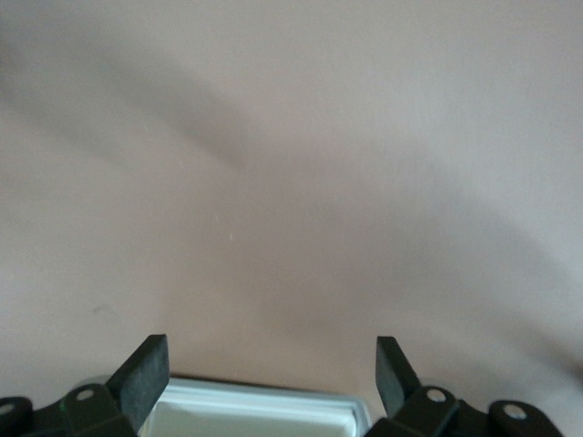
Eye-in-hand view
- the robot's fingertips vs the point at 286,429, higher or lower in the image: Higher
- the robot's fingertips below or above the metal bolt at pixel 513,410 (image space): Above
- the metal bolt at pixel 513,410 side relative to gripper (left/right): Right
